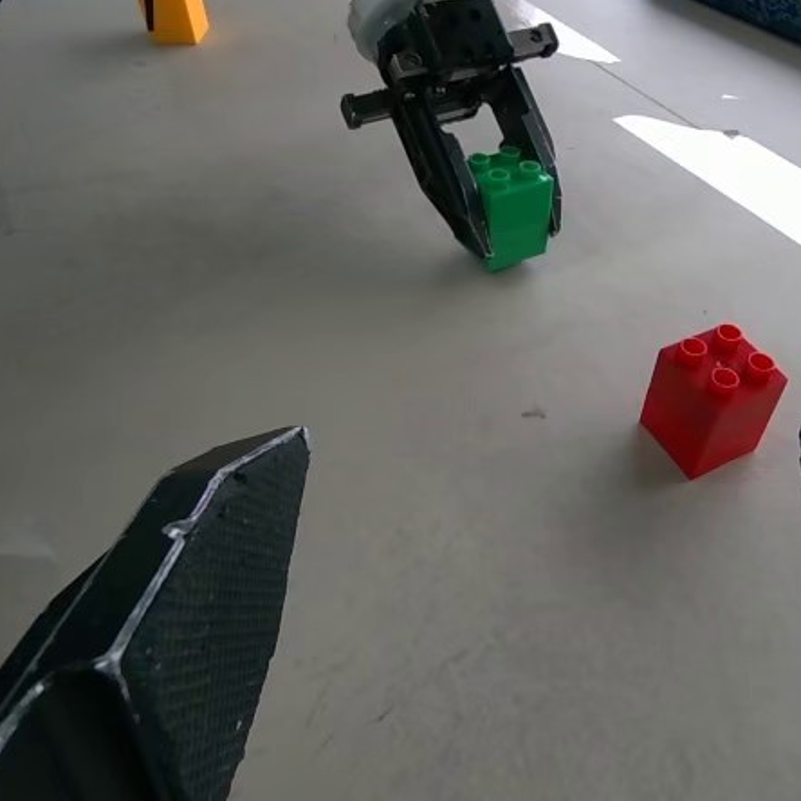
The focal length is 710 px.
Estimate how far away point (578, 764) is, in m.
0.171
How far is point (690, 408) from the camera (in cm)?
22.0
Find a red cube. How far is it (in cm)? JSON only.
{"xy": [713, 394], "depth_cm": 21.1}
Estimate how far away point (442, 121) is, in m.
0.290
